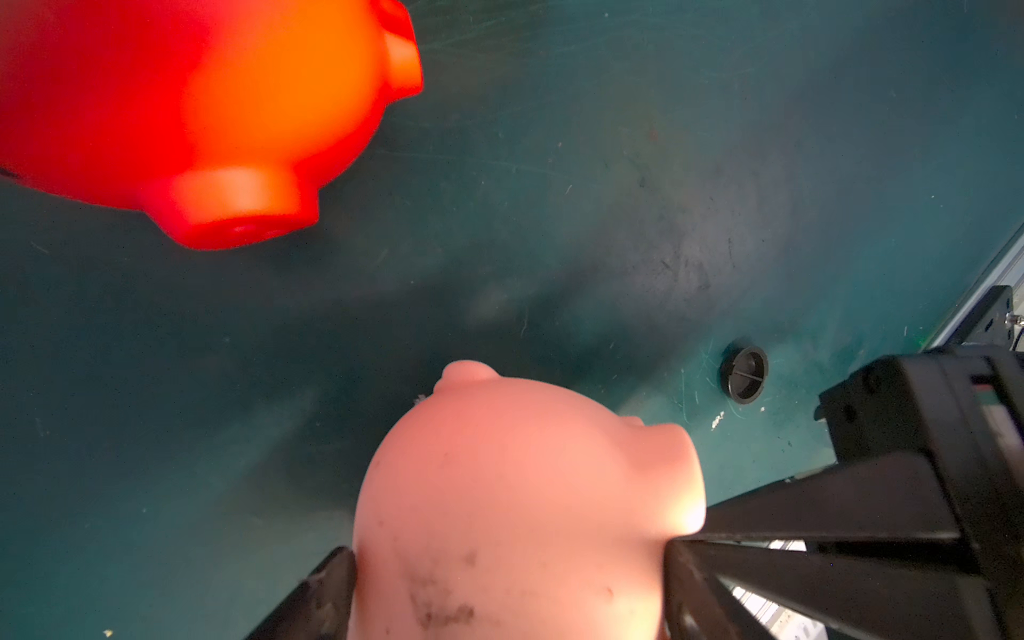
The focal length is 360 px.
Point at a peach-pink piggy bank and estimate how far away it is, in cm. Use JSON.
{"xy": [528, 498], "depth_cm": 8.5}
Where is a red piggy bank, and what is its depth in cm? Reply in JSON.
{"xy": [193, 112], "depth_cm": 6.0}
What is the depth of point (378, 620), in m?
0.082
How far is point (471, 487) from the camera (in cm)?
8.6
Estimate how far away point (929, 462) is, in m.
0.100
